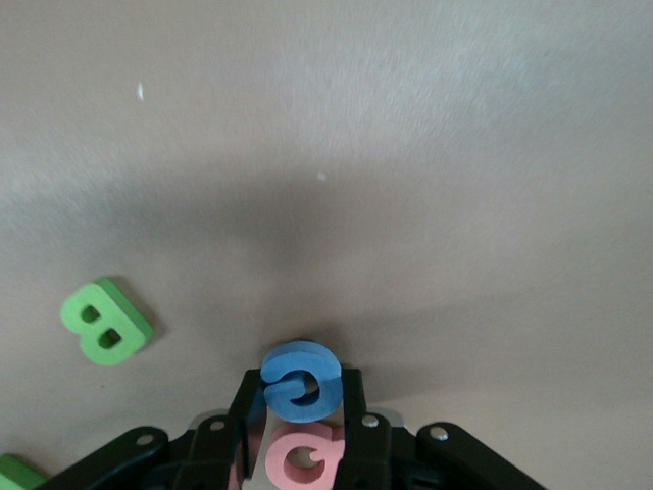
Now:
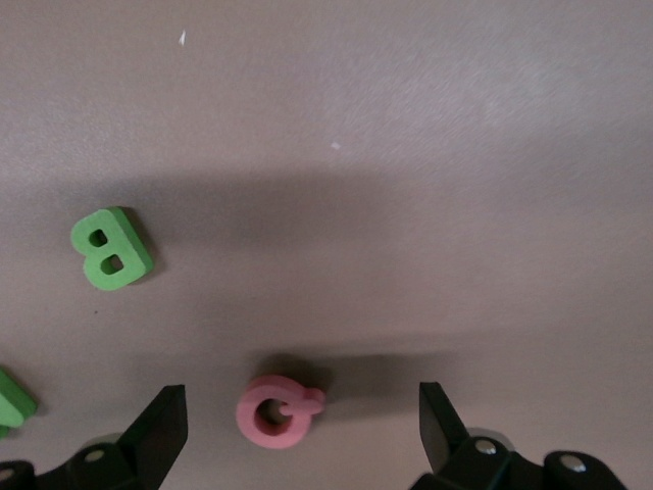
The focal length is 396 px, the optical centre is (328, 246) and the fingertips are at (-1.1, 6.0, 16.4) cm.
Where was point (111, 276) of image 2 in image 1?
[111, 350]
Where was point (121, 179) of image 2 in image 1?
[104, 247]
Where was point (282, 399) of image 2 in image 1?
[310, 445]
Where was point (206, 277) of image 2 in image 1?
[211, 331]
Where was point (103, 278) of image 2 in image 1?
[103, 353]
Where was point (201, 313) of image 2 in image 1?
[212, 370]
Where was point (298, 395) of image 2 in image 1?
[326, 438]
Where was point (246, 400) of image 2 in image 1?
[273, 453]
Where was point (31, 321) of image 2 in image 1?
[37, 406]
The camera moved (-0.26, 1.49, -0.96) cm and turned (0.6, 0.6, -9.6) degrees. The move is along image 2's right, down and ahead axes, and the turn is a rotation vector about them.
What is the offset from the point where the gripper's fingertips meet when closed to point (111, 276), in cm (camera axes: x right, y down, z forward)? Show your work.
Same point in image 1: (111, 350)
Lens distortion: small
Corrected for the turn = (111, 350) rotated by (-0.6, -0.6, 9.6) degrees = (90, 317)
Disparity in y = 317 - 276 = 41 px
Pixels from centre = 317 - 246 = 71 px
Depth = (focal length * move down - pixels from centre * move ahead) / disparity = (396 * 1.49 - 71 * (-0.96)) / 41 = (590.04 - (-68.16)) / 41 = 658.2 / 41 = 16.1 cm
Right of the camera = (x - centre x) * depth / focal length = (111 - 328) * 16.1 / 396 = -8.8 cm
Down from the camera = (y - centre y) * depth / focal length = (276 - 246) * 16.1 / 396 = 1.2 cm
From the fingertips = (right, down, depth) - fingertips = (-8.8, 1.2, 16.1) - (-1.1, 6.0, 16.4) = (-7.7, -4.8, -0.3) cm
Between the fingers? no
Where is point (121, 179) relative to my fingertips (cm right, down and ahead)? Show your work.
Same point in image 1: (104, 247)
Lens distortion: small
Corrected for the turn = (104, 247) rotated by (-0.6, -0.6, 9.6) degrees = (101, 213)
Disparity in y = 213 - 179 = 34 px
Pixels from centre = 213 - 246 = -33 px
Depth = (focal length * move down - pixels from centre * move ahead) / disparity = (396 * 1.49 - (-33) * (-0.96)) / 34 = (590.04 - 31.68) / 34 = 558.36 / 34 = 16.4 cm
Right of the camera = (x - centre x) * depth / focal length = (121 - 328) * 16.4 / 396 = -8.6 cm
Down from the camera = (y - centre y) * depth / focal length = (179 - 246) * 16.4 / 396 = -2.8 cm
From the fingertips = (right, down, depth) - fingertips = (-8.6, -2.8, 16.4) - (-1.1, 6.0, 16.4) = (-7.5, -8.8, 0.0) cm
Between the fingers? no
